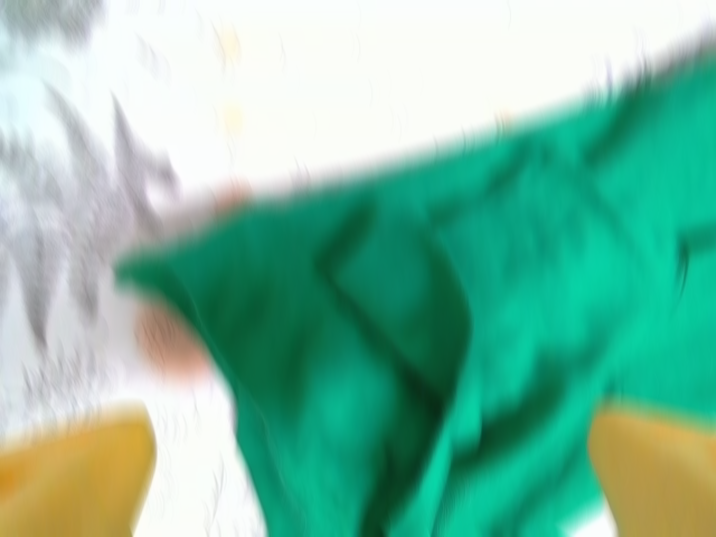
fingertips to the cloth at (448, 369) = 82 millimetres.
